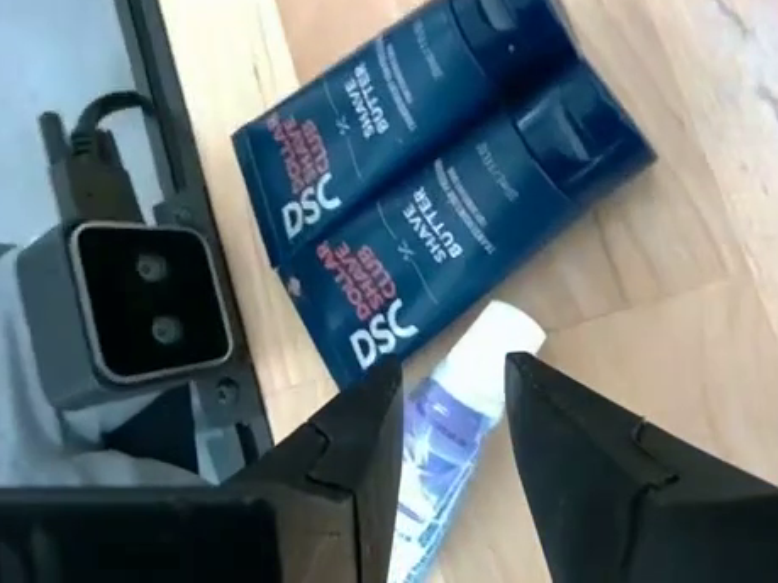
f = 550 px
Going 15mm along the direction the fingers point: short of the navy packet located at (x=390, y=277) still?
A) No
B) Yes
B
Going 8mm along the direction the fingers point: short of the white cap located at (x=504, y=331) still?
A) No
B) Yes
B
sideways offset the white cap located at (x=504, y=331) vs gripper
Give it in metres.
0.014m right
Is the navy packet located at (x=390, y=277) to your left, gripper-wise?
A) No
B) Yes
B
